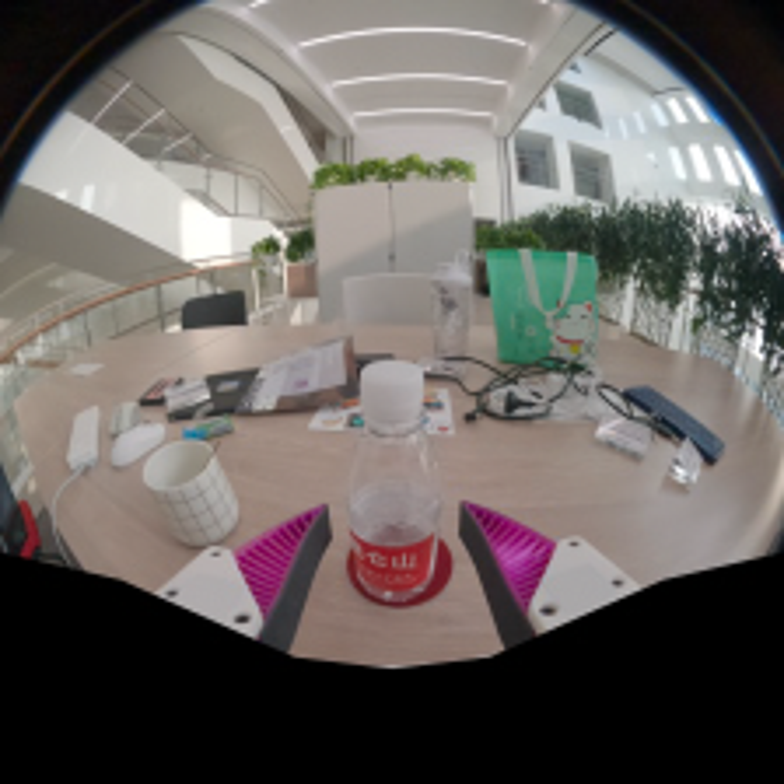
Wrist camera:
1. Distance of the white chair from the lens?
1074 mm.
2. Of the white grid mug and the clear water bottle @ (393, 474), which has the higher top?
The clear water bottle.
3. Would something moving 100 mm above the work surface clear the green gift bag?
No.
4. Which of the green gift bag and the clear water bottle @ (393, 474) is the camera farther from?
The green gift bag.
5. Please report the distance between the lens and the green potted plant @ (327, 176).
2484 mm.
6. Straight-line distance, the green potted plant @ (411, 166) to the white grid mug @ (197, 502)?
3213 mm.
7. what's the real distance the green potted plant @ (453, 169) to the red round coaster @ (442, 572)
3272 mm.
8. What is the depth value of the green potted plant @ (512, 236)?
2652 mm.
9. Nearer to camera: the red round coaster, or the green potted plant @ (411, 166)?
The red round coaster.
